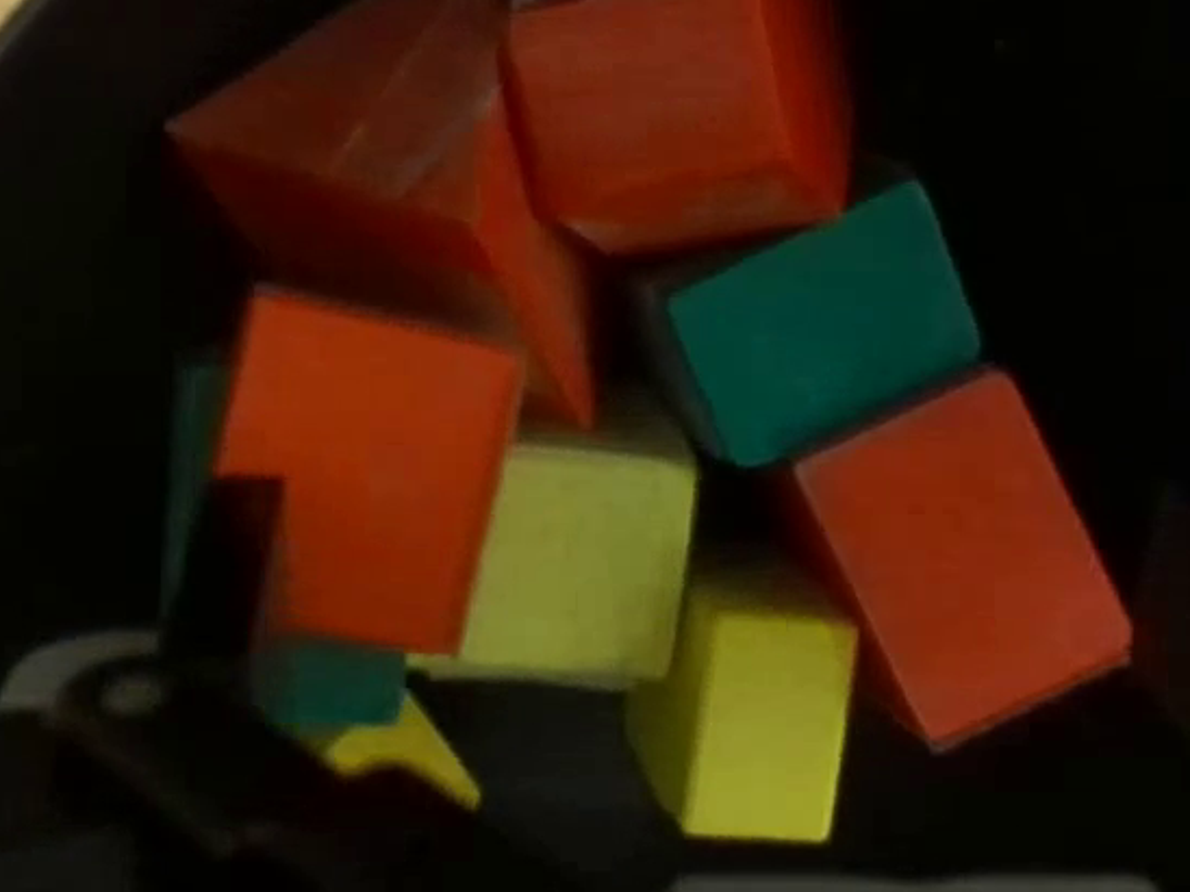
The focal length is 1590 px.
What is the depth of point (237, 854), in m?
0.09
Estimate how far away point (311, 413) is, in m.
0.16
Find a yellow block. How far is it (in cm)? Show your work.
Pixel: (769, 715)
Edges: (718, 838), (760, 543)
Size in the image = sqrt((760 - 718)^2 + (838 - 543)^2) = 298 px
Real size: about 3.5 cm
Depth = focal length * real size / size in the image = 1590 * 3.5 / 298 = 18.7 cm
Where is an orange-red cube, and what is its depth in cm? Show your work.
Pixel: (378, 465)
Edges: (316, 637), (393, 314)
Size in the image = sqrt((393 - 316)^2 + (637 - 314)^2) = 332 px
Real size: about 3.3 cm
Depth = focal length * real size / size in the image = 1590 * 3.3 / 332 = 15.8 cm
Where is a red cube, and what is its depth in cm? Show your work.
Pixel: (963, 556)
Edges: (886, 417), (1031, 706)
Size in the image = sqrt((1031 - 886)^2 + (706 - 417)^2) = 323 px
Real size: about 3.8 cm
Depth = focal length * real size / size in the image = 1590 * 3.8 / 323 = 18.7 cm
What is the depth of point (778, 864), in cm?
22.6
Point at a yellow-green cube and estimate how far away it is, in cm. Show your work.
Pixel: (585, 556)
Edges: (551, 677), (578, 431)
Size in the image = sqrt((578 - 551)^2 + (677 - 431)^2) = 247 px
Real size: about 2.9 cm
Depth = focal length * real size / size in the image = 1590 * 2.9 / 247 = 18.7 cm
